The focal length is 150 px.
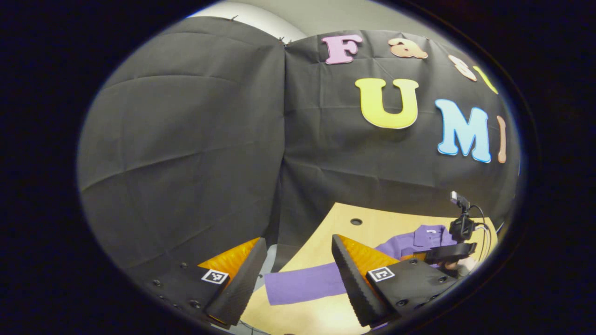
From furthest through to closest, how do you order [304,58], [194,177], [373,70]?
1. [304,58]
2. [373,70]
3. [194,177]

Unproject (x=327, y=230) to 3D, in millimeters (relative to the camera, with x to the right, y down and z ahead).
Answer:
(117, 274, 532)

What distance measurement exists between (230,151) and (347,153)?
25.18 inches

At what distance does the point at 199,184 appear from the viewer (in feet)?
1.75

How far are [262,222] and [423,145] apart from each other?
1.08m

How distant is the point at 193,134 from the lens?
1.625 feet

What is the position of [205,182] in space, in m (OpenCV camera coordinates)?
(-0.412, 0.067, 0.562)

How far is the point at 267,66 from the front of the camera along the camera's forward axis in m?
0.82

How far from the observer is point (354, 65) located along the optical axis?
67.9 centimetres

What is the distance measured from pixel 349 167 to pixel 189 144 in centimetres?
82.6

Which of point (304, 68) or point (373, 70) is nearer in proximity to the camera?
point (373, 70)

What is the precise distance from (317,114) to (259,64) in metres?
0.59

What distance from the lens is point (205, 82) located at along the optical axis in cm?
47.8

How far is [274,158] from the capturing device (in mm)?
990

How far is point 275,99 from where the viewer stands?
944mm

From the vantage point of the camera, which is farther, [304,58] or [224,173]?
[304,58]

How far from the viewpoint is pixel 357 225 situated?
0.54 meters
